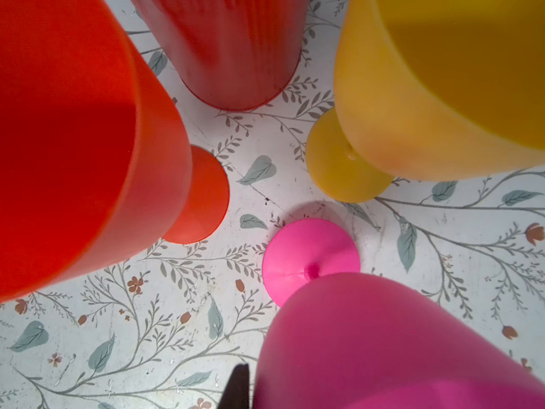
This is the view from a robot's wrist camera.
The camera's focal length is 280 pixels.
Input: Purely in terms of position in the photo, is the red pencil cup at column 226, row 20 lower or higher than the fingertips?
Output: Higher.
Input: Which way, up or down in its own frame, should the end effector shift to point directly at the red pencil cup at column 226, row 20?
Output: Up.
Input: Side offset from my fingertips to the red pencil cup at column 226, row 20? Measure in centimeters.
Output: Left 1.5 cm.
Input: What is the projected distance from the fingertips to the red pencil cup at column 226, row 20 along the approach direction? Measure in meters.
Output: 0.093 m.
